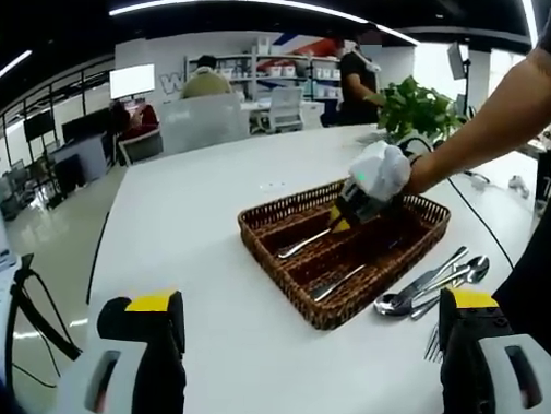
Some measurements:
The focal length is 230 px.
- greater camera distance (the white table near (205, 211), the surface at (166, 271)): The white table near (205, 211)
- range to the potted green plant near (418, 107): 0.624 m
- the brown wicker basket near (391, 255) z distance from camera: 0.350 m
- d(the white table near (205, 211), the surface at (470, 44)): 5.321 m
- the surface at (254, 256) camera depth: 0.372 m
